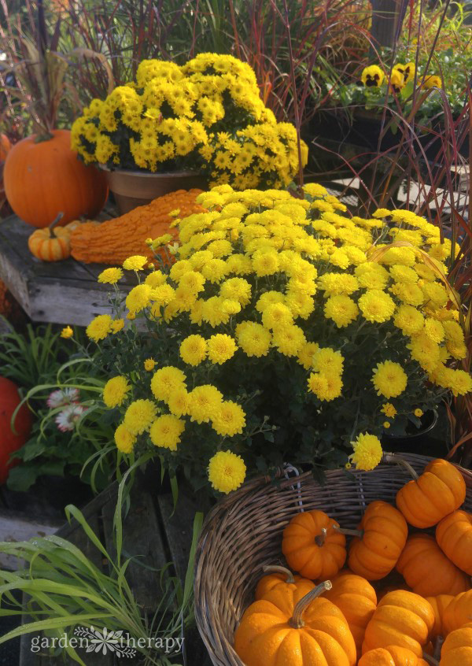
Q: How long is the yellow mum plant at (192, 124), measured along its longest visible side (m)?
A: The true length of the yellow mum plant at (192, 124), not its pixel size, is 0.4 m.
